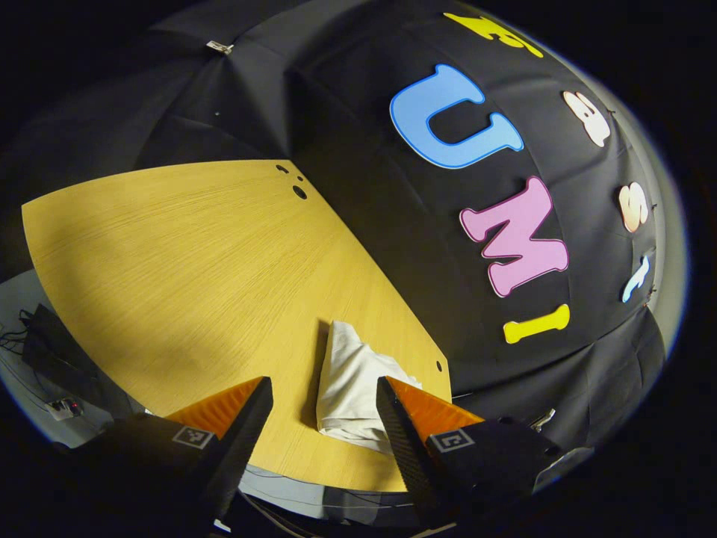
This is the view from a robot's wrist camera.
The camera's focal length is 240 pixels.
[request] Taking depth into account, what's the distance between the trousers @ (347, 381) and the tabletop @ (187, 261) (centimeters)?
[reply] 27.4 centimeters
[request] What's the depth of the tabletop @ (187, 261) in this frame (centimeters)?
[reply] 24.0 centimeters
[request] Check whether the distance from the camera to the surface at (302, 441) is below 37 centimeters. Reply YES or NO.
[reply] YES
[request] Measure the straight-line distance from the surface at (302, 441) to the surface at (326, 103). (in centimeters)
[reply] 86.9 centimeters
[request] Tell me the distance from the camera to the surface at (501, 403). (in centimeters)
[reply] 83.7 centimeters
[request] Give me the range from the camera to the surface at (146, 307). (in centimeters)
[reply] 16.7 centimeters
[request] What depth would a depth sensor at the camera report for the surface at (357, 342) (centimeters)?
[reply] 36.5 centimeters
